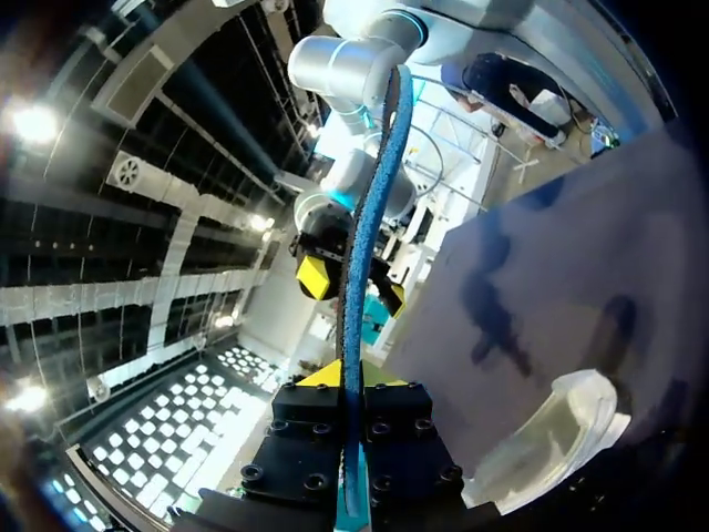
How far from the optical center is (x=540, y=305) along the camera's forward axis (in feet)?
0.940

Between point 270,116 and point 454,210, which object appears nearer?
point 454,210

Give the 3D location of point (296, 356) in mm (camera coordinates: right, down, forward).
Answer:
(-1854, 2788, 7214)

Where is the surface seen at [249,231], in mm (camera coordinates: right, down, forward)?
(-3413, -1341, 7181)

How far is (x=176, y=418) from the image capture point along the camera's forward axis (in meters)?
4.482

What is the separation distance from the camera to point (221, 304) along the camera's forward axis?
7.371 m

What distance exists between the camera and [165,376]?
5.382 metres

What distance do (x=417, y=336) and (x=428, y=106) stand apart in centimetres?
305.6

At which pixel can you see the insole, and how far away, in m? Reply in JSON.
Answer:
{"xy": [357, 278], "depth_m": 0.084}

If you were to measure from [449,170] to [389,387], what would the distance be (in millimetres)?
4246

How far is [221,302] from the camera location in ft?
24.066

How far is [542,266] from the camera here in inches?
12.33

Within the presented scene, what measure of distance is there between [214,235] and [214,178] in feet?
5.513

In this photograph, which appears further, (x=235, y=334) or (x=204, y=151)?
(x=235, y=334)

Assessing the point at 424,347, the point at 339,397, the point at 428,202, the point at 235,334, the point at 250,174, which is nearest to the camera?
the point at 339,397

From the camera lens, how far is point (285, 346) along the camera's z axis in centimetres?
751.2

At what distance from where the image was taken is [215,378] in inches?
260.22

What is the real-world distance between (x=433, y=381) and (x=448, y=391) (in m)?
0.079
